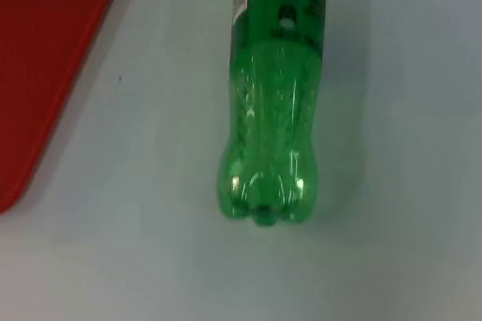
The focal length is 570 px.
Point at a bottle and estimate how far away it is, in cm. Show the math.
Location: (268, 173)
Opposite edges: (231, 107), (314, 111)
Size in pixels = sqrt((314 - 231)^2 + (111 - 107)^2) = 83 px
Actual size: about 5.1 cm
Depth = focal length * actual size / size in pixels = 570 * 5.1 / 83 = 35.0 cm
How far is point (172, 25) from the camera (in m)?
0.40
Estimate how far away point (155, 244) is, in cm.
37.6
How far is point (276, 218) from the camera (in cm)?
35.1
